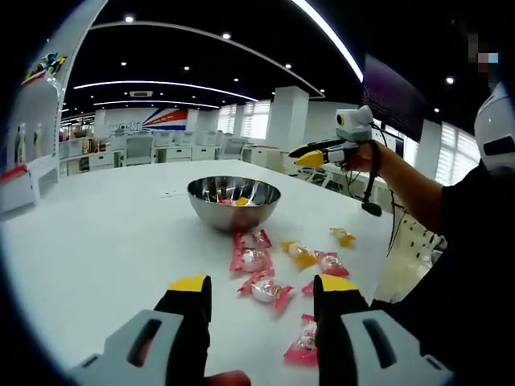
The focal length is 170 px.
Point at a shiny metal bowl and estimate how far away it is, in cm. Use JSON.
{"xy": [206, 192], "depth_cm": 39.5}
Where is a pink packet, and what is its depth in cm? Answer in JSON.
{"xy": [265, 289], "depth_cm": 19.9}
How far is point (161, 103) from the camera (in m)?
5.306
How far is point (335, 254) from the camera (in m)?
0.300
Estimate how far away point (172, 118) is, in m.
6.034
